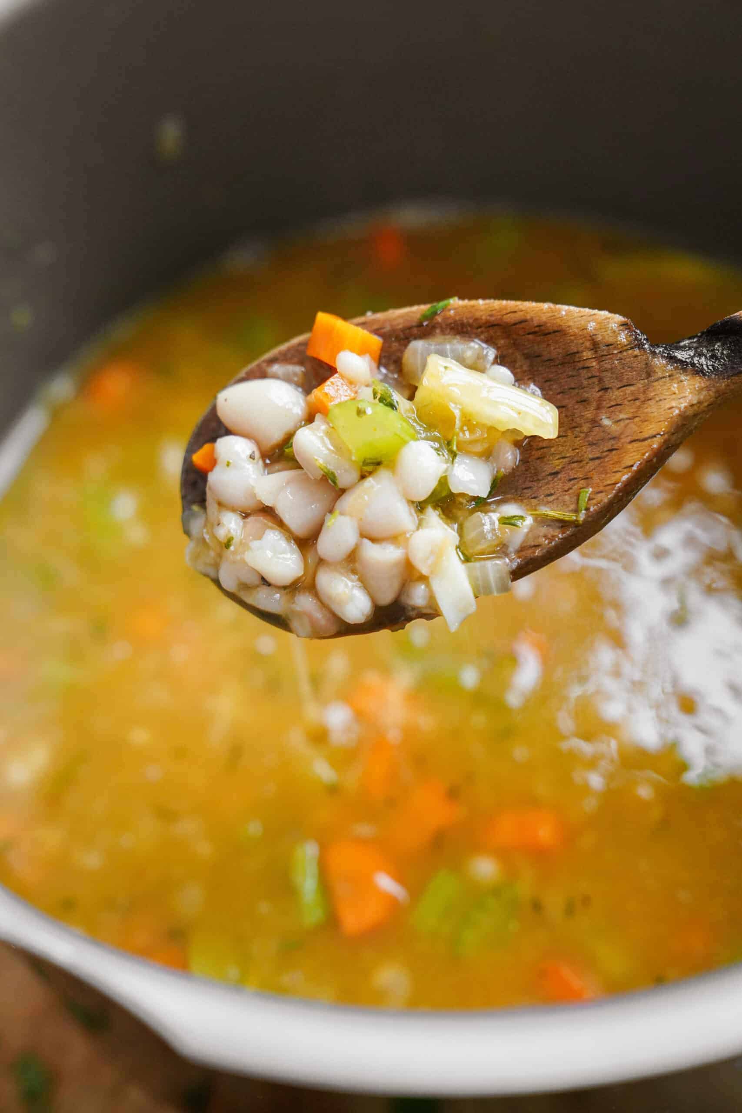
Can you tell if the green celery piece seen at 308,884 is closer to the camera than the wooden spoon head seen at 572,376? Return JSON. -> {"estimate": false}
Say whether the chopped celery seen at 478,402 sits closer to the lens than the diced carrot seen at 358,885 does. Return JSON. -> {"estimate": true}
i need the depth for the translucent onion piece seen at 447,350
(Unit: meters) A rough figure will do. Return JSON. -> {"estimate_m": 0.23}
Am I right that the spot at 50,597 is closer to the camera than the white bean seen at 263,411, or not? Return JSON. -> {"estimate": false}
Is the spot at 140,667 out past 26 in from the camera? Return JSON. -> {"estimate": false}
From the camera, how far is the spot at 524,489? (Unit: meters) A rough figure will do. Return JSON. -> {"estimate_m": 0.23}
